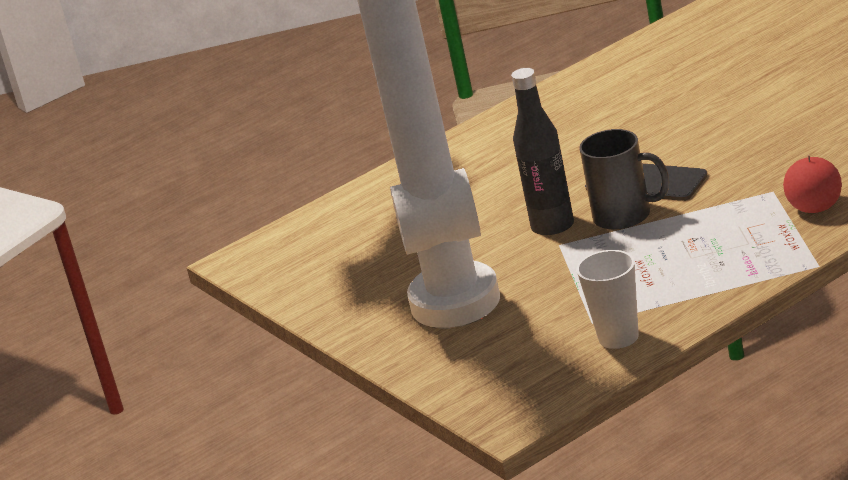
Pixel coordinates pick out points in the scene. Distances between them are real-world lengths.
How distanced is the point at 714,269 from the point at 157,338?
2.032m

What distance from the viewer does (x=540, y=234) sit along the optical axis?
317.1 centimetres

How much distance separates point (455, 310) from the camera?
299.4 centimetres

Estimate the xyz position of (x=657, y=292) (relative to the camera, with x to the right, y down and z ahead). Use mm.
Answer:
(297, 67, 2988)

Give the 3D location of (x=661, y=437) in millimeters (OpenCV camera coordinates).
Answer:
(422, 351, 4173)

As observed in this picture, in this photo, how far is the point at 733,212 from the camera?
10.242 feet

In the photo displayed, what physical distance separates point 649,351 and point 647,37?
87.7 centimetres

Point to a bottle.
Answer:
(539, 160)

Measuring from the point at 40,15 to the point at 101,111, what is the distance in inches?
11.16

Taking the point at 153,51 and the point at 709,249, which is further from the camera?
the point at 153,51

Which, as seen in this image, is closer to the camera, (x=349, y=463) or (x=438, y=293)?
(x=438, y=293)

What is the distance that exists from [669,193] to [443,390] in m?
0.492

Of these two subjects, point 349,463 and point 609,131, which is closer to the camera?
point 609,131

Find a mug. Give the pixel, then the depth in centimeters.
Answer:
(618, 178), 310.5 centimeters

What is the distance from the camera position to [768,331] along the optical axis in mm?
4396

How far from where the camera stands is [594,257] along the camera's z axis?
2894 mm

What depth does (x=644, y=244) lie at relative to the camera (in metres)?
3.096

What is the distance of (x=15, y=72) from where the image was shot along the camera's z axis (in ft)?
19.130

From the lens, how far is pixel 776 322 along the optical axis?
4417 millimetres
